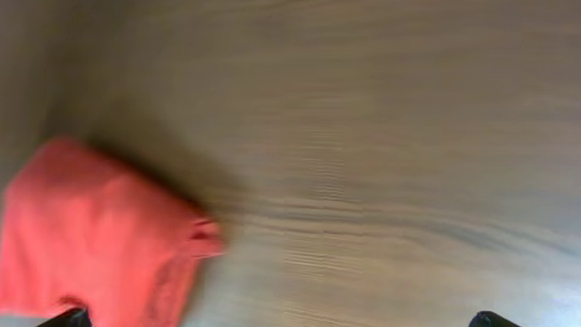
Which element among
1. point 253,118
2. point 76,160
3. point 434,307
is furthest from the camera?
point 76,160

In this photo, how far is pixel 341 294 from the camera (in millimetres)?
317

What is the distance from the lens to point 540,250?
262mm

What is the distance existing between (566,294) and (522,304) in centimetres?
2.7

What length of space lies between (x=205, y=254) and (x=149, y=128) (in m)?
0.127

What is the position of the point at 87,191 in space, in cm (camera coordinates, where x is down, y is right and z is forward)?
(2.3, -17.0, 33.1)

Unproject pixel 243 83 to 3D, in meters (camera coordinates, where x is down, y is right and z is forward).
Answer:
(-0.064, -0.038, 0.327)

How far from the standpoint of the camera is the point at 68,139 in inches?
16.07

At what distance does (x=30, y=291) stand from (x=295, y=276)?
0.253m

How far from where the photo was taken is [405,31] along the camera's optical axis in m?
0.278

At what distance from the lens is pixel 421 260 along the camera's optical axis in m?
0.291

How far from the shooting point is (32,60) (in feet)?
1.363

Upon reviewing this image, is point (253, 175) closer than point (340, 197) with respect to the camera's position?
No

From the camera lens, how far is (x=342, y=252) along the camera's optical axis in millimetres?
312

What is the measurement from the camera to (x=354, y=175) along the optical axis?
302 mm

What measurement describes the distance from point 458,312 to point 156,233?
236mm

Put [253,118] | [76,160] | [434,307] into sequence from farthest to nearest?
[76,160] → [253,118] → [434,307]

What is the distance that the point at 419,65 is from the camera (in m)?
0.277

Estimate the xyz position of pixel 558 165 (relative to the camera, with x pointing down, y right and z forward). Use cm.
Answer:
(0.1, 16.7, 25.4)

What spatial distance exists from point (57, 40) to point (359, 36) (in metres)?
0.303

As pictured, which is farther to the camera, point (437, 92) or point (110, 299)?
point (110, 299)

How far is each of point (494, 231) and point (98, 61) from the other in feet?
1.206
